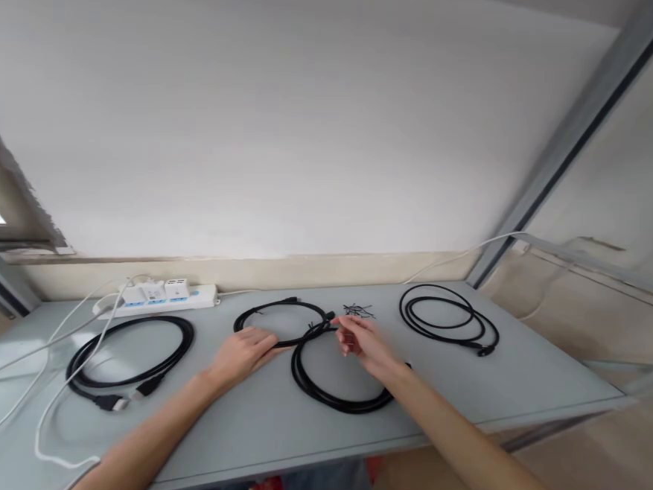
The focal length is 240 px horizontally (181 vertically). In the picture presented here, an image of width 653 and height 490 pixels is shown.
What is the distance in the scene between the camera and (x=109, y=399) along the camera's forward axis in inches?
12.97

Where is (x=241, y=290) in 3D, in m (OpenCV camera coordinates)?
(-0.228, 0.160, 0.615)

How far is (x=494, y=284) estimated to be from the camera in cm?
81.8

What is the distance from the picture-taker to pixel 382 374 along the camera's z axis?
35.8 cm

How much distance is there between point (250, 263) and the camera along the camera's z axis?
1.877 ft

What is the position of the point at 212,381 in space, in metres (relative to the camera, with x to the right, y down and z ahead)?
(-0.164, 0.260, 0.332)

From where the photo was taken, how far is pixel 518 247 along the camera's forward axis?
744 mm

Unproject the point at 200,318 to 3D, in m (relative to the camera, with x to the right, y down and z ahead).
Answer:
(-0.276, 0.213, 0.497)

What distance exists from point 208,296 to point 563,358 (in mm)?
756

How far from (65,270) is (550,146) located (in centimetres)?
112.6

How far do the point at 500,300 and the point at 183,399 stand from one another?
3.031ft

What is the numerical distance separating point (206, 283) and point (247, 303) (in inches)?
5.12

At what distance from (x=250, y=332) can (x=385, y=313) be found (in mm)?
321

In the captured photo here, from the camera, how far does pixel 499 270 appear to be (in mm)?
795

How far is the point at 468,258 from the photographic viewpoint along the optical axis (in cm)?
70.1

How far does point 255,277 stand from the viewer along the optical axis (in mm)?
601

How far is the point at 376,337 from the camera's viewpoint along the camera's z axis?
0.384 metres
